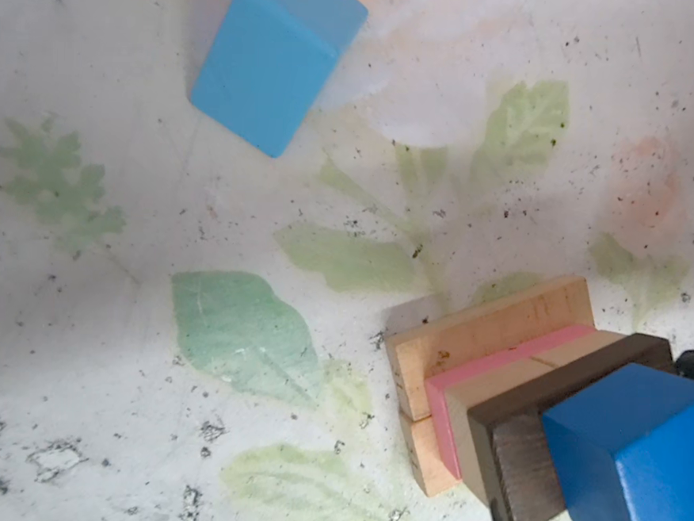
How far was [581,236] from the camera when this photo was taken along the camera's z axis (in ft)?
0.64

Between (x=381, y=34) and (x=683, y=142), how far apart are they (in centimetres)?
13.4

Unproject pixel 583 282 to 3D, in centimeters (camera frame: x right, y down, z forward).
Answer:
(8.6, 0.7, 18.1)

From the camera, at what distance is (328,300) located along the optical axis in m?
0.18

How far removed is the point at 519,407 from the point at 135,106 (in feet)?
0.43

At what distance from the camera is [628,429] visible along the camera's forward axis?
102 millimetres

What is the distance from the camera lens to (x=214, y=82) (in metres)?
0.17

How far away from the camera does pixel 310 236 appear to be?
0.589 feet

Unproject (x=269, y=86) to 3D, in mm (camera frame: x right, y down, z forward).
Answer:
(-19, -45, 161)

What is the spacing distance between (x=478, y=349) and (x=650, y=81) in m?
0.13

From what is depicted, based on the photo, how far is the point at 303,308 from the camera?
0.18 metres

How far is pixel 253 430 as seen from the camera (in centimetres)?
17.8

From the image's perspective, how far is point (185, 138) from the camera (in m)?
0.17

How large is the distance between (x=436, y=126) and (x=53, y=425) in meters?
0.14

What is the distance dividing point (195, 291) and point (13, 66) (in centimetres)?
6.9

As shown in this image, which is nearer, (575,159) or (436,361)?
(436,361)

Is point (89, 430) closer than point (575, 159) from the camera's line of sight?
Yes

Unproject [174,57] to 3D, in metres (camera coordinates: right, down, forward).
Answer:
(-0.045, -0.054, 0.173)

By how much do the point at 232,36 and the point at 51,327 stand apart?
0.287ft

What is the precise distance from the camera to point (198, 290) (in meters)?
0.17
